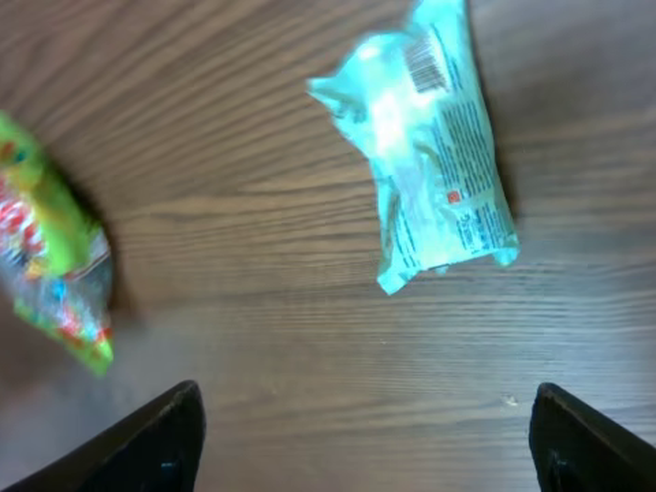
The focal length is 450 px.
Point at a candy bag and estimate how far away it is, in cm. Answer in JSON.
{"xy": [401, 96], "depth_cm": 19.3}
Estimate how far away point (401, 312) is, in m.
0.28
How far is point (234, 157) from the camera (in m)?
0.27
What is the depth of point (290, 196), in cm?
26.7
